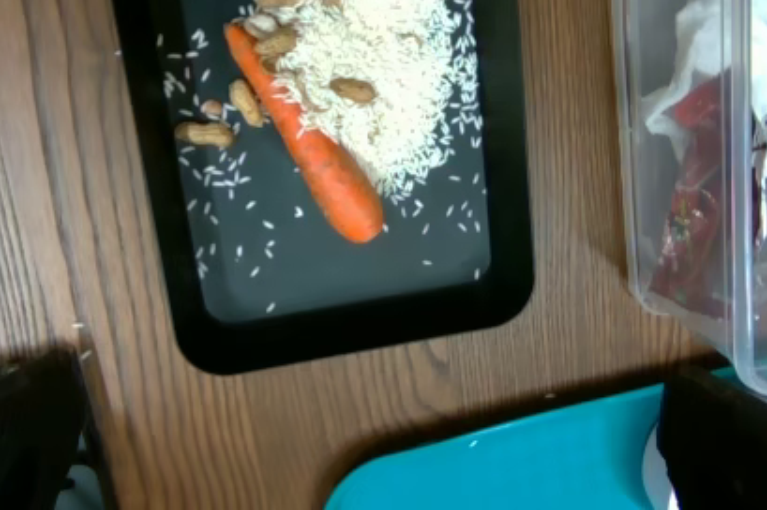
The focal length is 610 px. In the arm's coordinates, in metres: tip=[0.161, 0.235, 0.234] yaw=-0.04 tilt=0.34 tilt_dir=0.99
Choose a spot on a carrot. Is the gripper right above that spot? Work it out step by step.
Carrot: at (344, 194)
Where the gripper would land: (291, 165)
Error right in the picture: about 0.025 m
Error up in the picture: about -0.012 m
Picture right, in the arm's axes = (cos(yaw), sin(yaw)) = (cos(-0.04), sin(-0.04)) = (0.999, -0.040)
Picture up, in the arm's axes = (-sin(yaw), cos(yaw)) = (0.040, 0.999)
Move = error right * picture right + error up * picture up = 0.025 * (0.999, -0.040) + (-0.012) * (0.040, 0.999) = (0.024, -0.013) m
Target = tip + move = (0.161, 0.235) + (0.024, -0.013) = (0.185, 0.222) m
Length of the move = sqrt(0.024^2 + (-0.013)^2) = 0.027 m
Lined up (within 0.02 m)? 0.027 >= 0.02, so no
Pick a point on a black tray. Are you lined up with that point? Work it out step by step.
Black tray: at (340, 297)
Where the gripper would land: (291, 165)
Error right in the picture: about 0.027 m
Error up in the picture: about -0.076 m
Picture right, in the arm's axes = (cos(yaw), sin(yaw)) = (cos(-0.04), sin(-0.04)) = (0.999, -0.040)
Picture up, in the arm's axes = (-sin(yaw), cos(yaw)) = (0.040, 0.999)
Move = error right * picture right + error up * picture up = 0.027 * (0.999, -0.040) + (-0.076) * (0.040, 0.999) = (0.024, -0.077) m
Target = tip + move = (0.161, 0.235) + (0.024, -0.077) = (0.185, 0.158) m
Length of the move = sqrt(0.024^2 + (-0.077)^2) = 0.081 m
Lined up (within 0.02 m)? 0.081 >= 0.02, so no
